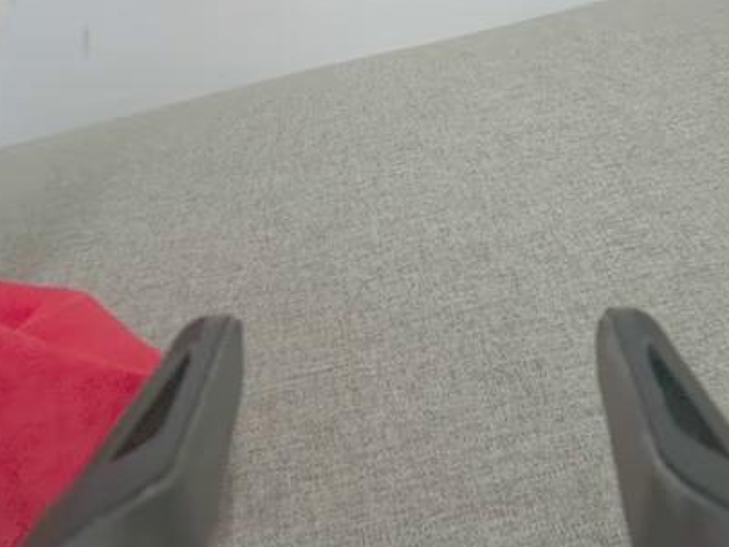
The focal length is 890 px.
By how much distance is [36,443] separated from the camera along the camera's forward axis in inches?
6.56

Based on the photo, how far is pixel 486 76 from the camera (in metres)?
0.372

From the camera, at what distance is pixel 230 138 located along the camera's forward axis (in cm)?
37.3

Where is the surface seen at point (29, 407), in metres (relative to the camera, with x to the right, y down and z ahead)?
(-0.060, 0.024, 0.167)

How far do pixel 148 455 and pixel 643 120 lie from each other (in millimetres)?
263

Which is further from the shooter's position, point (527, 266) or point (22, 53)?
point (22, 53)

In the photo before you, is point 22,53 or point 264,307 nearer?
point 264,307

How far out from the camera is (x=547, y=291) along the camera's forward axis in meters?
0.241

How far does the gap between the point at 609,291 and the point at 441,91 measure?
0.158m

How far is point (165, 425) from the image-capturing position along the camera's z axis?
0.091 metres

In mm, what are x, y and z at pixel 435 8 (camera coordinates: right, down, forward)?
(46, -173, 572)

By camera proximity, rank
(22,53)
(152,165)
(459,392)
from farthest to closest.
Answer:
(22,53), (152,165), (459,392)

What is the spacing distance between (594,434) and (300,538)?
0.070 metres

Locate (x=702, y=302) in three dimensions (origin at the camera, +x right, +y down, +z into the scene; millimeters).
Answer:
(88, 8, 226)

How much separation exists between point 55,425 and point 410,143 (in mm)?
190

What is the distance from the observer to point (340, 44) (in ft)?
1.906

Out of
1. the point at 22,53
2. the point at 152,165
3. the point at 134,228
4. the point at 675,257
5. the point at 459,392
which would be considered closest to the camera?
the point at 459,392

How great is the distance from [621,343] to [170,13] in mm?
520

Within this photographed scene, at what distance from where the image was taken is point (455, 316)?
0.241m

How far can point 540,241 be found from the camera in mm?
260

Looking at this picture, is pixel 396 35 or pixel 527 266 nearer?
pixel 527 266

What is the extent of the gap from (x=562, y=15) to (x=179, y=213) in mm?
224

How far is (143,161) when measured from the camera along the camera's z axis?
372 mm
